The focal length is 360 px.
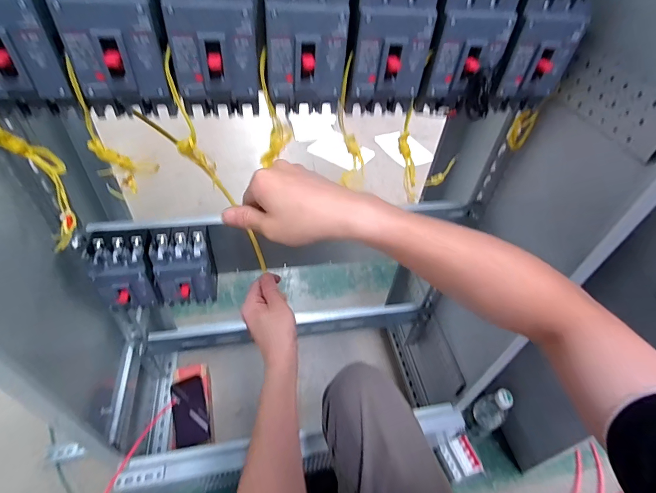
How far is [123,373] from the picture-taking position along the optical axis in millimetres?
706

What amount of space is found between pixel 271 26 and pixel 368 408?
48.0 centimetres

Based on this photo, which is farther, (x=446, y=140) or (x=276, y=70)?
(x=446, y=140)

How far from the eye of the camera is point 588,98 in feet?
1.383

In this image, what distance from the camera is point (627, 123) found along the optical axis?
0.382m

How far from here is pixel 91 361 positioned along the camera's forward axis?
63.8 centimetres

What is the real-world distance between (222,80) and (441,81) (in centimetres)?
22.5

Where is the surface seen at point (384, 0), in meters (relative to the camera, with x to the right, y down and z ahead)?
(0.051, -0.226, 0.318)

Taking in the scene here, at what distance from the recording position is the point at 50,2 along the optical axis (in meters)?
0.266

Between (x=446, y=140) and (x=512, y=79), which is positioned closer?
(x=512, y=79)

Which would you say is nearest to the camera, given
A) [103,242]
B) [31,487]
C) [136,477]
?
[103,242]

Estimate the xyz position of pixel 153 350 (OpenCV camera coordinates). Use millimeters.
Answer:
(-363, 213, 753)

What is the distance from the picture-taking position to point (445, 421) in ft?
2.891

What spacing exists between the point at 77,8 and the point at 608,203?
565mm

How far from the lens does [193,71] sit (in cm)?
32.3

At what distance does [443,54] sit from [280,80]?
0.547 feet

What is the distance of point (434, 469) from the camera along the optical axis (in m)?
0.510

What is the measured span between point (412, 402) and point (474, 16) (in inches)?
35.73

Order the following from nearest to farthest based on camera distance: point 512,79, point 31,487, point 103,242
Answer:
1. point 512,79
2. point 103,242
3. point 31,487

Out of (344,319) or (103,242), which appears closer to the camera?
(103,242)

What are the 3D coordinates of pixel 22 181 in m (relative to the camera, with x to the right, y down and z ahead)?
(-0.394, -0.084, 0.454)

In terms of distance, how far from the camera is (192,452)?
2.301ft

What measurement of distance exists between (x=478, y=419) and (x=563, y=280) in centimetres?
64.7
